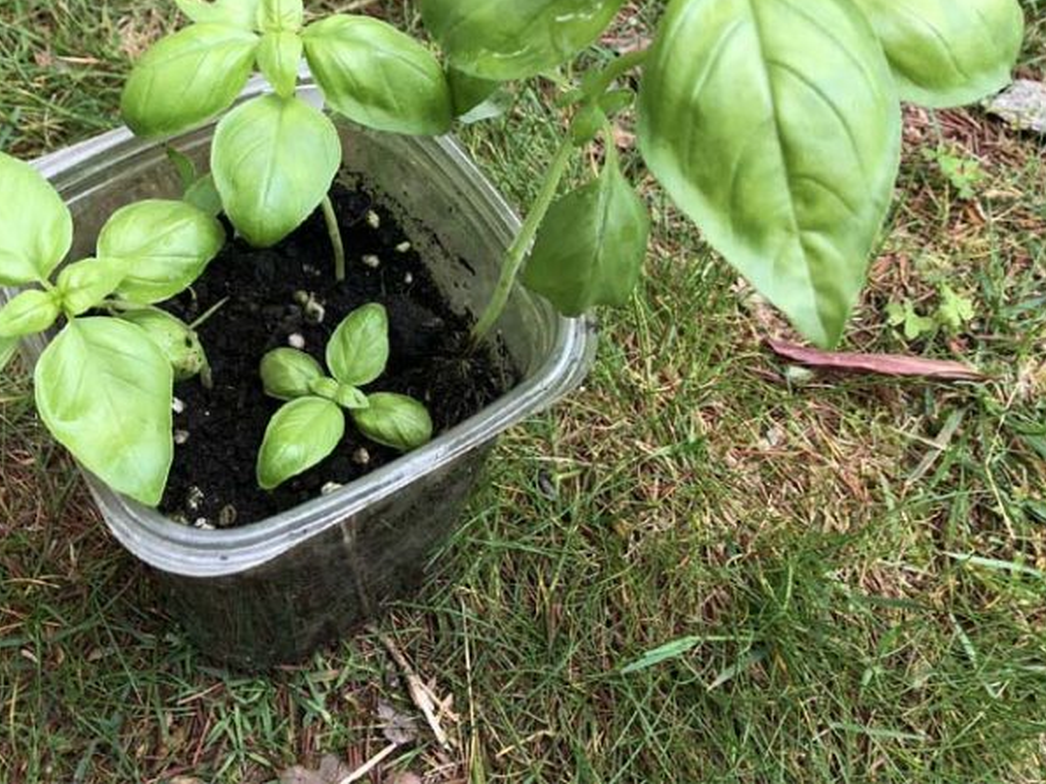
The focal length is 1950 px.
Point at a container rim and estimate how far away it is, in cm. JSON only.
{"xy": [375, 484], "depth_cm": 42.1}
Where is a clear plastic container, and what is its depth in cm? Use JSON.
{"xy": [382, 507], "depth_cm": 45.2}
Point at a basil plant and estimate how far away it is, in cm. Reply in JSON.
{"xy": [726, 37], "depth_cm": 34.5}
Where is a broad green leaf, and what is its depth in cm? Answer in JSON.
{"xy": [776, 132], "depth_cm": 34.0}
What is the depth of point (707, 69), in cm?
34.5
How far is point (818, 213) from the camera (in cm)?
33.9
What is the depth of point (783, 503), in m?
0.558
